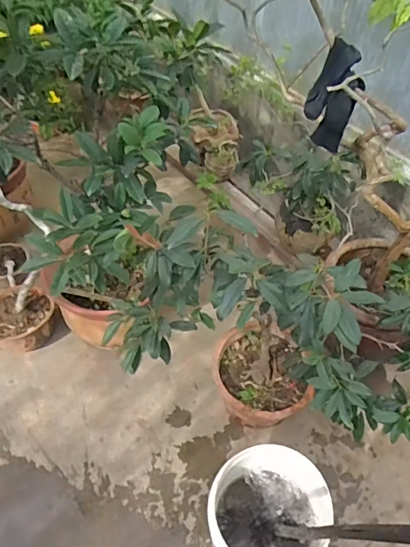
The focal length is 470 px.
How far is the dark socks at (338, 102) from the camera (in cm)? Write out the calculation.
Edges: (356, 48), (313, 143)
Actual size ~ 22.0 cm
Size in pixels = sqrt((356 - 313)**2 + (143 - 48)**2) = 104 px
Distance from the camera = focal length * actual size / size in pixels = 470 * 22.0 / 104 = 99.4 cm
